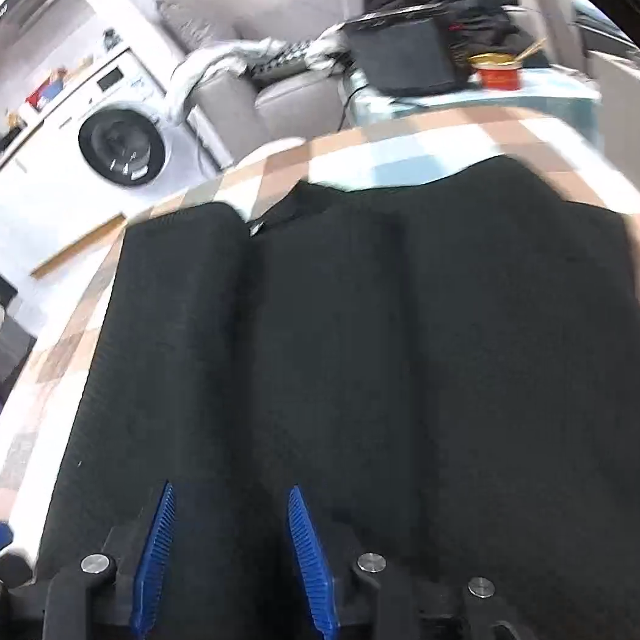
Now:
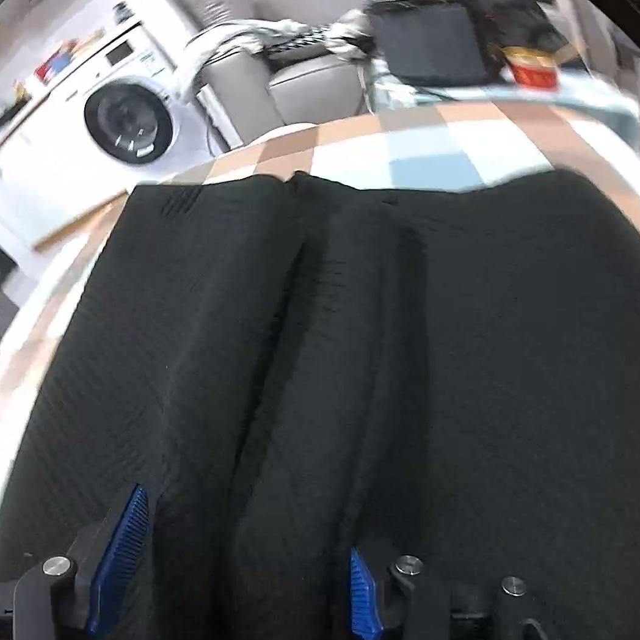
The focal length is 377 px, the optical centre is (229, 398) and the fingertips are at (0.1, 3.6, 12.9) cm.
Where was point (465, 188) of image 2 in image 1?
[431, 181]
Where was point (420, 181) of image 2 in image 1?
[397, 180]
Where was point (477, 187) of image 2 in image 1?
[444, 179]
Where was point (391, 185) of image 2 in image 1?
[373, 185]
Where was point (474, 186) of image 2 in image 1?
[442, 178]
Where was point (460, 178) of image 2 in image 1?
[428, 174]
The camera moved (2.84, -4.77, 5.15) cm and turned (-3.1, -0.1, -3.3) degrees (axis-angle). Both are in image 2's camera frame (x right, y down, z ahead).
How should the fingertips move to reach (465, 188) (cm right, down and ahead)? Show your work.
Same point in image 1: (431, 181)
Lens distortion: too large to triangulate
Estimated depth: about 19.0 cm
Right of the camera: about 16.1 cm
Down from the camera: about -14.4 cm
Offset = (right, down, depth) - fingertips = (16.1, -14.4, 19.0) - (0.1, 3.6, 12.9) = (16.0, -18.0, 6.1) cm
Would closing now pinch that exact spot? no
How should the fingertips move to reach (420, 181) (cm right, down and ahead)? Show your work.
Same point in image 1: (397, 180)
Lens distortion: too large to triangulate
Estimated depth: about 21.7 cm
Right of the camera: about 14.0 cm
Down from the camera: about -15.9 cm
Offset = (right, down, depth) - fingertips = (14.0, -15.9, 21.7) - (0.1, 3.6, 12.9) = (13.9, -19.5, 8.8) cm
Would closing now pinch that exact spot? no
